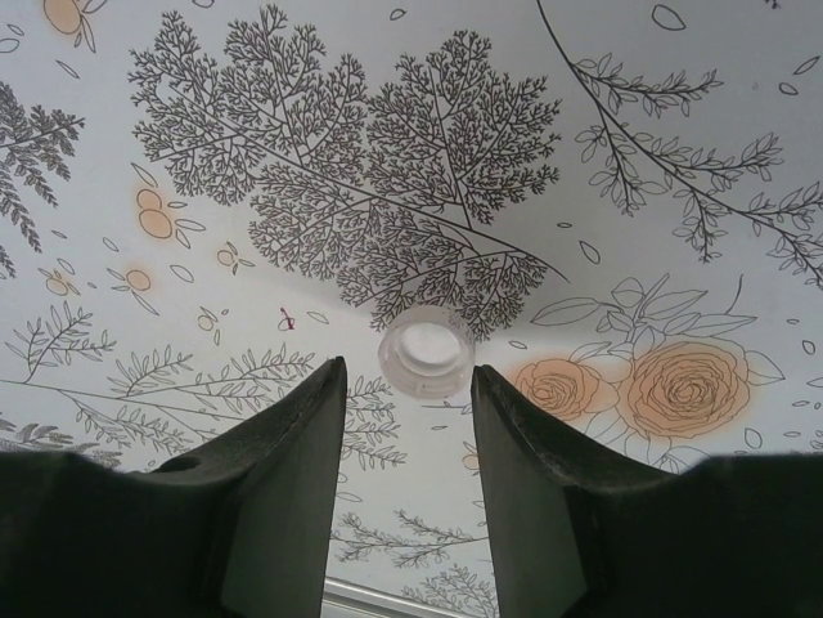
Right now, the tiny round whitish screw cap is 2cm from the gripper tips.
